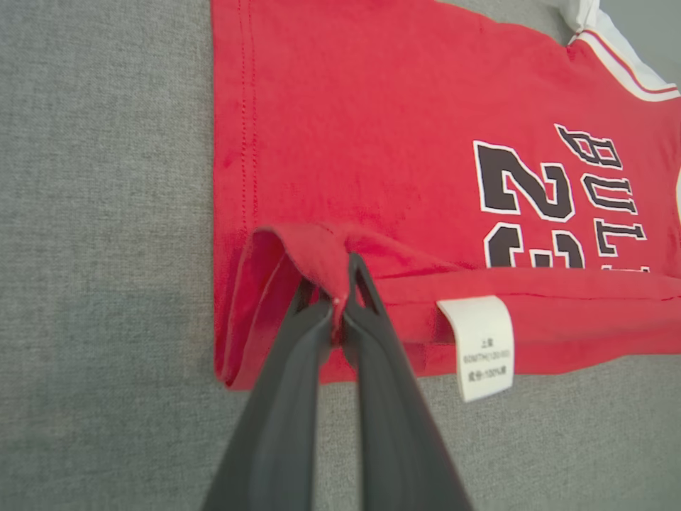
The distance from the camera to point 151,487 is 4.7 inches.
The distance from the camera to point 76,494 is 4.3 inches.
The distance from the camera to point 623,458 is 8.9 inches.
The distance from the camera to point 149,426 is 4.7 inches.
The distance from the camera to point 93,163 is 4.8 inches.
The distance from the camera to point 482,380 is 4.2 inches.
